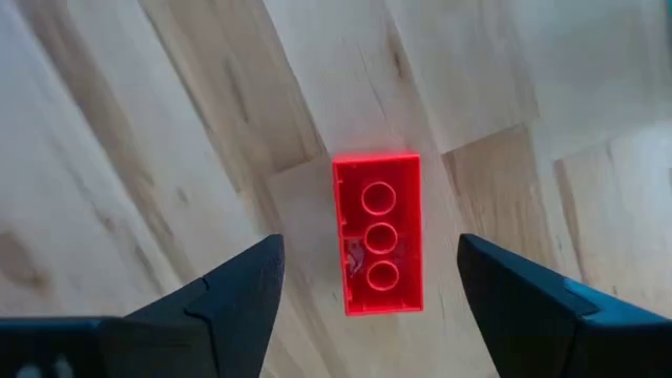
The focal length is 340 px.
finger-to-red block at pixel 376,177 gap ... 0.03 meters.
